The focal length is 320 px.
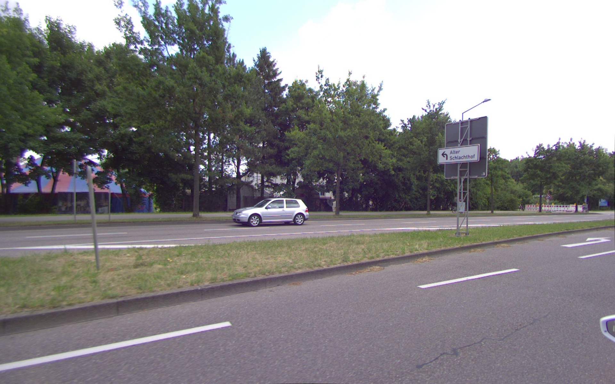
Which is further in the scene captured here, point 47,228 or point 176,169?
point 176,169

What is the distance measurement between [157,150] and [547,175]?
42104 millimetres

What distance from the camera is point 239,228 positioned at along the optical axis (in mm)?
12729

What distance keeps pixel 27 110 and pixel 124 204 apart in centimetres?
1380

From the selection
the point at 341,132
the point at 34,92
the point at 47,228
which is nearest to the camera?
the point at 47,228

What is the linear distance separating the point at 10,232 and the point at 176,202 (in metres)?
19.4

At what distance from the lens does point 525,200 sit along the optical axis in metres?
67.6

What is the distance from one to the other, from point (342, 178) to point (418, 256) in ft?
82.5

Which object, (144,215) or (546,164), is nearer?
(144,215)

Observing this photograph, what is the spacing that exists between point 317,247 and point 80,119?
76.2ft

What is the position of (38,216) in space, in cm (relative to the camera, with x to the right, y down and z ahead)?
(-1336, 103, 1556)

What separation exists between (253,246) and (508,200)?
174ft

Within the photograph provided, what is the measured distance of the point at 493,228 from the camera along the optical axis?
11.6 metres

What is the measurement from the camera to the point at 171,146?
24.8m

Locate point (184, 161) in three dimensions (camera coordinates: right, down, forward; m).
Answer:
(-10.91, -2.74, 27.30)

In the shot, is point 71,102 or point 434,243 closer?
point 434,243

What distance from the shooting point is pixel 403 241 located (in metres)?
8.32

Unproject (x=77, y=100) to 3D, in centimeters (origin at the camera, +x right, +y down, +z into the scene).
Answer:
(-1664, -643, 2254)

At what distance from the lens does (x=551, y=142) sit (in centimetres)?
3754

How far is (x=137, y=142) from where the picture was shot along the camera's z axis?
23.7m

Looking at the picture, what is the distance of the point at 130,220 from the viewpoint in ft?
50.3

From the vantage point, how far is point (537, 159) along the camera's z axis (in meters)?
39.2

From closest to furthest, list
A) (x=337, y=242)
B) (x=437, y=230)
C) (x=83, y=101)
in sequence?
(x=337, y=242)
(x=437, y=230)
(x=83, y=101)
